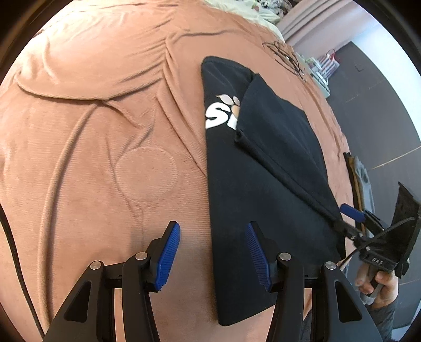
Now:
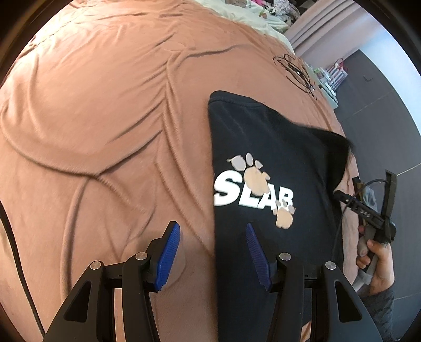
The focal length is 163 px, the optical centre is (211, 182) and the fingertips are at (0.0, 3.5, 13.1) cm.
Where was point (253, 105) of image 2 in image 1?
[239, 67]
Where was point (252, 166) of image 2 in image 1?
[238, 104]
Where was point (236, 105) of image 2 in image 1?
[225, 65]
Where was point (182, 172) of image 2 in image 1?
[178, 103]
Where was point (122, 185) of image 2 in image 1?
[126, 109]
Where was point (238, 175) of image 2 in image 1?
[227, 107]
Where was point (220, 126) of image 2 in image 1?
[211, 78]
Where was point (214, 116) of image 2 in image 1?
[205, 72]
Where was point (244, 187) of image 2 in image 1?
[231, 116]
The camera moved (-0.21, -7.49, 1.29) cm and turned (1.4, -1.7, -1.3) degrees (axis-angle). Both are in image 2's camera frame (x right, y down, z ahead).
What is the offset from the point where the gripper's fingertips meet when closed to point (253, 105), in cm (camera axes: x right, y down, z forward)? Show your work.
Same point in image 1: (239, 67)
Lens distortion: too large to triangulate
Depth by eye ≈ 21.1 cm
Right of the camera ≈ 6.1 cm
Down from the camera ≈ -11.1 cm
Offset = (right, down, depth) − fingertips = (6.1, -11.1, 21.1) − (0.0, 3.5, 13.1) = (6.1, -14.6, 8.0) cm
Between the fingers? no
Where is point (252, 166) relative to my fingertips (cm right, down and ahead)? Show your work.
Same point in image 1: (238, 104)
Lens distortion: too large to triangulate
Depth by eye ≈ 17.5 cm
Right of the camera = (x − centre x) × depth ÷ focal length = (252 − 211) × 17.5 ÷ 163 = 4.4 cm
Down from the camera = (y − centre y) × depth ÷ focal length = (166 − 182) × 17.5 ÷ 163 = -1.7 cm
Offset = (right, down, depth) − fingertips = (4.4, -1.7, 17.5) − (0.0, 3.5, 13.1) = (4.4, -5.2, 4.4) cm
Between the fingers? no
